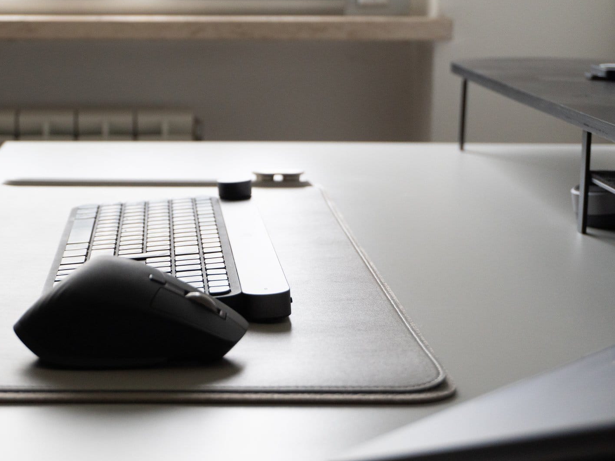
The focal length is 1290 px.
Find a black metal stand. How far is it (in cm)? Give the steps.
Location: (462, 115)
Edges: (460, 150), (464, 80)
Apparent size = √((464 − 460)² + (150 − 80)²) = 70 px
Actual size ≈ 7.6 cm
Distance = focal length × actual size / apparent size = 1290 × 7.6 / 70 = 140.1 cm
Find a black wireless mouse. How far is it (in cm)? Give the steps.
Location: (126, 319)
Edges: (18, 319), (246, 321)
Apparent size = √((246 − 18)² + (321 − 319)²) = 228 px
Actual size ≈ 12.7 cm
Distance = focal length × actual size / apparent size = 1290 × 12.7 / 228 = 71.9 cm
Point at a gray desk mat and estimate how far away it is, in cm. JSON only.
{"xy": [258, 367], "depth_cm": 72.8}
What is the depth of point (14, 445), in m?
0.65
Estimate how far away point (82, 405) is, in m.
0.69
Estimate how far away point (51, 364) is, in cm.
73.0
